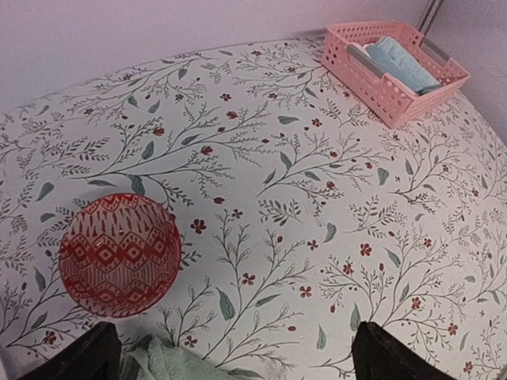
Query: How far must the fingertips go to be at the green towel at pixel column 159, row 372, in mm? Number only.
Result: 139
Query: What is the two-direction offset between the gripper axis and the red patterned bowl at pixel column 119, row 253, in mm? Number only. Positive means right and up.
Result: [-122, -85]
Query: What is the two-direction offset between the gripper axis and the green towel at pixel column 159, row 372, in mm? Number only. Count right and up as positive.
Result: [-60, -116]
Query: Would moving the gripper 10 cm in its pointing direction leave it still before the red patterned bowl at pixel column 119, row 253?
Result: Yes
